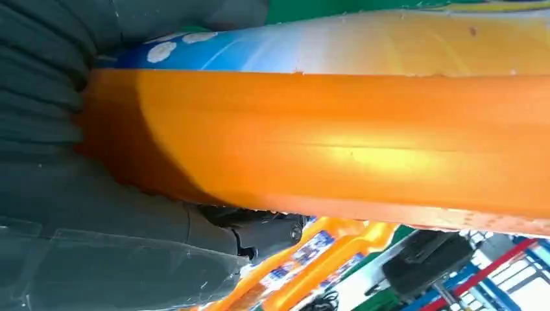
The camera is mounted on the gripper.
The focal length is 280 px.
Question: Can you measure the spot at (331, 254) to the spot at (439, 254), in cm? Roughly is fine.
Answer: I'd say 55 cm.

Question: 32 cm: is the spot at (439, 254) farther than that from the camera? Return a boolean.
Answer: True

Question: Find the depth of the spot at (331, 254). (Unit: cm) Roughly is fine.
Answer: It's about 43 cm away.

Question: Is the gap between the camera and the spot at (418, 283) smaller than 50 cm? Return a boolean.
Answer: False

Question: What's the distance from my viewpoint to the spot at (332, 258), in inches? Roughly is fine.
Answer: The depth is 17 in.

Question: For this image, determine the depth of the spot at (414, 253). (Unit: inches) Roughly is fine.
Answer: It's 28 in away.

